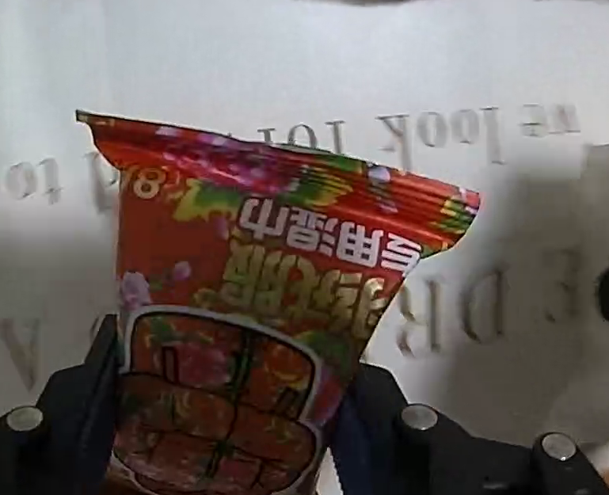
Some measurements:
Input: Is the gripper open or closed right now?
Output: Partly open, around a packet
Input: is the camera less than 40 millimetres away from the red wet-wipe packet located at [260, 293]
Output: No
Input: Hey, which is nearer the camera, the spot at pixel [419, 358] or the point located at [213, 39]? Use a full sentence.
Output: In the depth comparison of the spot at pixel [419, 358] and the point located at [213, 39], the closer one is the point located at [213, 39].
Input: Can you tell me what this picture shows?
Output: A red, flower-patterned packet with Chinese writing sits upside down between black gripper fingers, in front of a white surface printed with grey lettering.
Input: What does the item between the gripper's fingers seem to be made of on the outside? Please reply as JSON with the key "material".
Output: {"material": "shiny plastic film"}
